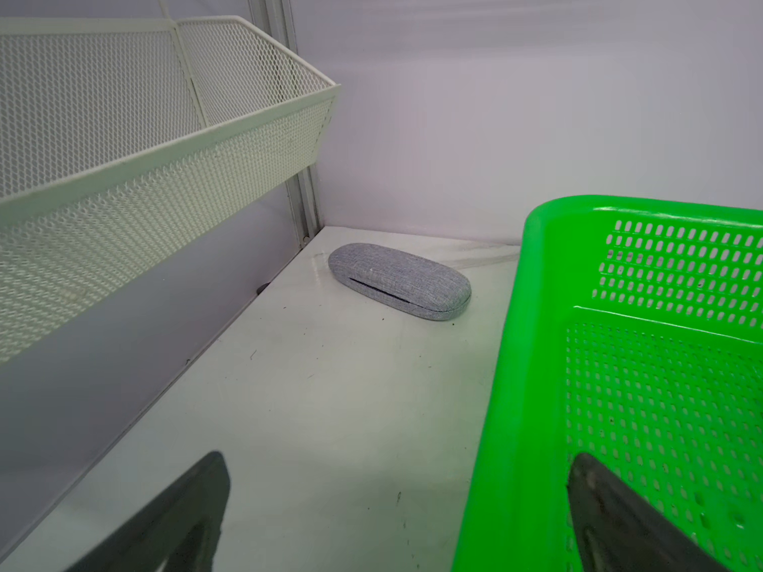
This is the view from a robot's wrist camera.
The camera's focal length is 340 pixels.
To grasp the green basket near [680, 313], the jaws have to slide right.
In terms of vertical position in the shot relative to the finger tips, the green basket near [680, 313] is further up.
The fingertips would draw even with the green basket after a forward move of 183 mm.
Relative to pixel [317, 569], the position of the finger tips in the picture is higher.
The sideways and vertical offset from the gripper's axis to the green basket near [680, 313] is 241 mm right and 66 mm down.
